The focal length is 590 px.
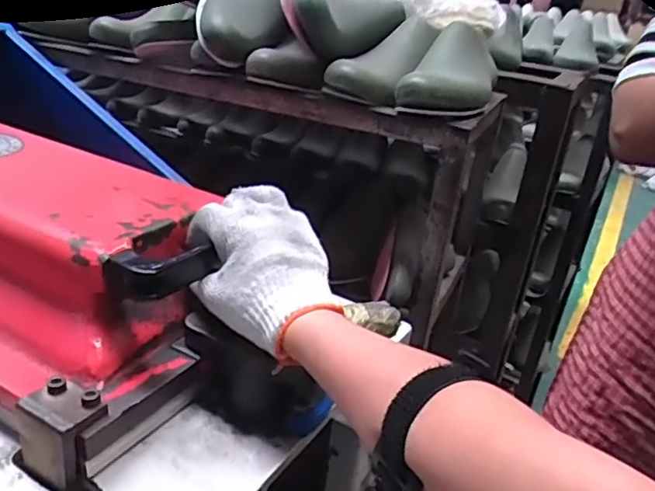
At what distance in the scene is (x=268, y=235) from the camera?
1.473 ft

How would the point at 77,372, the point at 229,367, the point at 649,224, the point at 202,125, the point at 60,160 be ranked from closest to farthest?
the point at 77,372 < the point at 229,367 < the point at 60,160 < the point at 649,224 < the point at 202,125

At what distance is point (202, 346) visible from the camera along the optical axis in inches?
18.78

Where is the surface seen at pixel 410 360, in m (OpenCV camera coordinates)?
(0.048, 0.065, 0.335)

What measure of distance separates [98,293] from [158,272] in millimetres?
47

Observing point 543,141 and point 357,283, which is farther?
point 357,283

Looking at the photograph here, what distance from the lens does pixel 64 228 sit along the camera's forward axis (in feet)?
1.465

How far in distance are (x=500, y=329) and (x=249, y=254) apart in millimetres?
694

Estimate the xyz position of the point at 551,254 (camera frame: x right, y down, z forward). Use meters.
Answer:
(0.464, 0.019, 1.219)

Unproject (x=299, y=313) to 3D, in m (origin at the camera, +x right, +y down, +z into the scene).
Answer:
(-0.019, 0.047, 0.409)

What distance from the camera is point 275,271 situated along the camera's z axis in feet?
1.428

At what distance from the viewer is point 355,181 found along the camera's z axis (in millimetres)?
980

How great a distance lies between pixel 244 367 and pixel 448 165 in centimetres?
32.2

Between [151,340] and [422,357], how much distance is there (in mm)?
237

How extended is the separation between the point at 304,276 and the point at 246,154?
0.654 meters

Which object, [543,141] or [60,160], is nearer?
[60,160]

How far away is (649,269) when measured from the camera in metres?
0.724

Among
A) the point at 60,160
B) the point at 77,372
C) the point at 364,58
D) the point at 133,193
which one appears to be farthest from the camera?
the point at 364,58

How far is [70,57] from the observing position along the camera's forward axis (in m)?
0.801

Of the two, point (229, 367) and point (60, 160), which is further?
point (60, 160)

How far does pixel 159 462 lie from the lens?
1.395 feet

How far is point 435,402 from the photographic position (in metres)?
0.286

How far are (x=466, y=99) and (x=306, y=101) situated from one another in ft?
0.586
